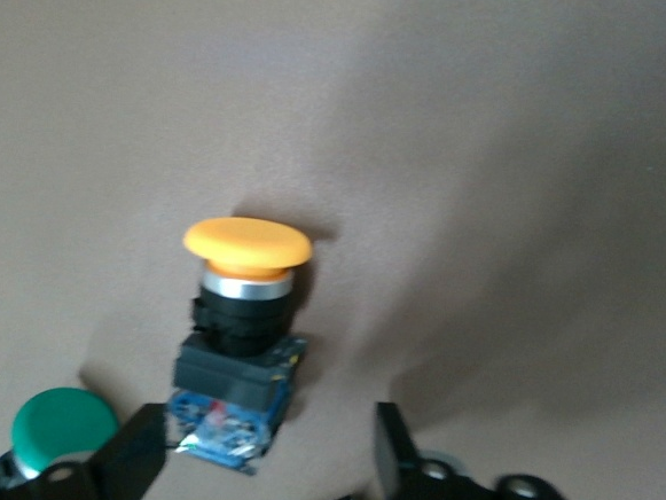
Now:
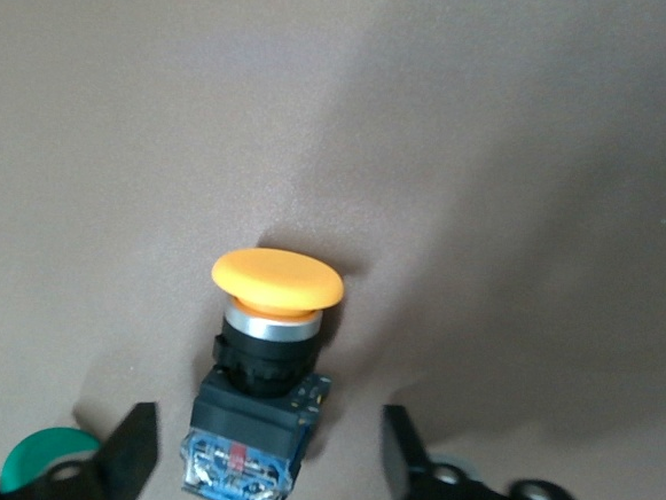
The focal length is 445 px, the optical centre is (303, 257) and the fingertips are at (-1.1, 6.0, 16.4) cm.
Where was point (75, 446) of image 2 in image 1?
[82, 404]
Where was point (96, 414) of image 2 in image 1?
[101, 375]
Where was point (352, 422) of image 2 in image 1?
[332, 385]
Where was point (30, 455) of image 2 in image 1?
[39, 409]
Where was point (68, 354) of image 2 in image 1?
[73, 317]
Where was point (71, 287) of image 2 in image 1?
[74, 251]
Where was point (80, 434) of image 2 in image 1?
[86, 394]
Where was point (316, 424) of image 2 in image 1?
[293, 383]
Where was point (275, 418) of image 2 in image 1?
[251, 375]
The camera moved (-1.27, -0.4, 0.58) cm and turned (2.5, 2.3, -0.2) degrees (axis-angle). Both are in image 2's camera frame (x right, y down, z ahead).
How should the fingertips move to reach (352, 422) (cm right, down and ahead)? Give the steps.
Same point in image 1: (332, 385)
Lens distortion: small
With the camera's turn undone = (332, 385) rotated by (-2.5, -2.3, 0.2) degrees = (314, 406)
Shift in x = 314 − 352 = -38 px
Pixels from centre = 314 − 303 = 11 px
Depth = (focal length × move right − pixels from centre × move ahead) ÷ shift = (445 × (-1.27) − 11 × 0.58) ÷ (-38) = (-565.15 − 6.38) ÷ (-38) = -571.53 ÷ (-38) = 15.0 cm
Right of the camera = (x − centre x) × depth ÷ focal length = (352 − 303) × 15.0 ÷ 445 = 1.7 cm
Down from the camera = (y − centre y) × depth ÷ focal length = (422 − 257) × 15.0 ÷ 445 = 5.6 cm
From the fingertips = (right, down, depth) − fingertips = (1.7, 5.6, 15.0) − (-1.1, 6.0, 16.4) = (2.8, -0.4, -1.4) cm
If I closed now, would that point be between the fingertips? maybe
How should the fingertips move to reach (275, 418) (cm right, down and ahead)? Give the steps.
Same point in image 1: (251, 375)
Lens distortion: small
With the camera's turn undone = (251, 375) rotated by (-2.5, -2.3, 0.2) degrees = (232, 397)
Shift in x = 232 − 275 = -43 px
Pixels from centre = 232 − 303 = -71 px
Depth = (focal length × move right − pixels from centre × move ahead) ÷ shift = (445 × (-1.27) − (-71) × 0.58) ÷ (-43) = (-565.15 − (-41.18)) ÷ (-43) = -523.97 ÷ (-43) = 12.2 cm
Right of the camera = (x − centre x) × depth ÷ focal length = (275 − 303) × 12.2 ÷ 445 = -0.8 cm
Down from the camera = (y − centre y) × depth ÷ focal length = (418 − 257) × 12.2 ÷ 445 = 4.4 cm
From the fingertips = (right, down, depth) − fingertips = (-0.8, 4.4, 12.2) − (-1.1, 6.0, 16.4) = (0.3, -1.6, -4.2) cm
If I closed now, would that point be between the fingertips? no
